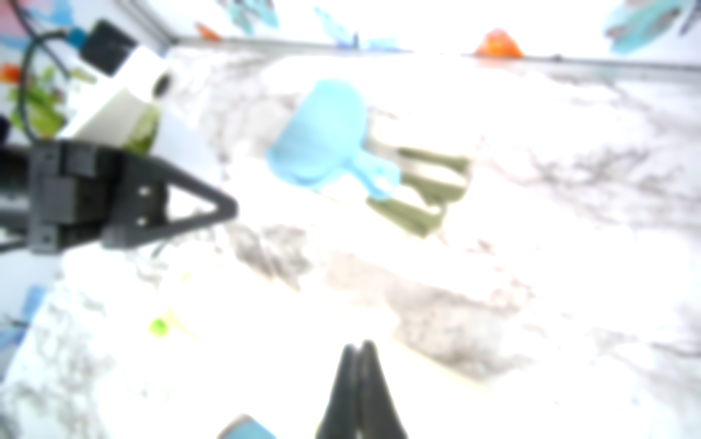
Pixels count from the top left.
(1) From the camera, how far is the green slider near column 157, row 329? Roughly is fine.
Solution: Approximately 0.25 m.
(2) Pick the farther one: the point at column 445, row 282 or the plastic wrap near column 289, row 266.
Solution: The plastic wrap near column 289, row 266 is deeper.
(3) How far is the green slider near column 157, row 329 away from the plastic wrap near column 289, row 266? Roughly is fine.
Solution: Close to 0.15 m.
